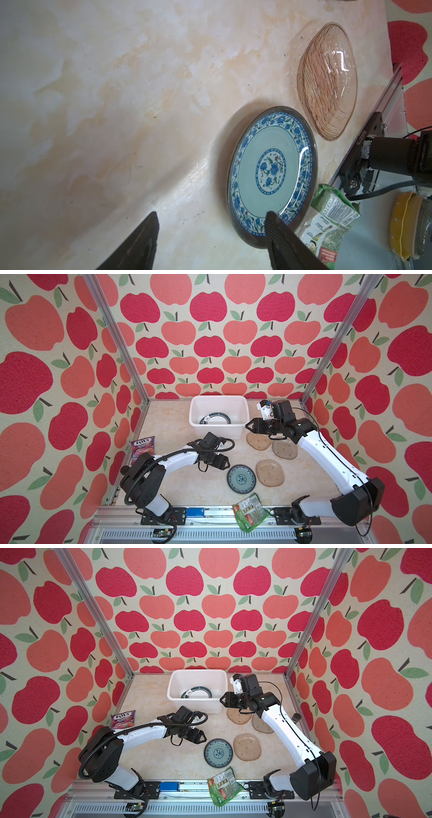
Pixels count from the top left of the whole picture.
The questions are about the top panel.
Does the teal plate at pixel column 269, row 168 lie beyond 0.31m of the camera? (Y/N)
N
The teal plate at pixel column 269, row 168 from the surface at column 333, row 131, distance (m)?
0.152m
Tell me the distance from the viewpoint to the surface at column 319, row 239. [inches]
9.2in
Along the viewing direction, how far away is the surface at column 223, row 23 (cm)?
14.9cm
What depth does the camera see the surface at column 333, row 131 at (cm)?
25.2cm
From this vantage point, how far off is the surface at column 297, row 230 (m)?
0.212m
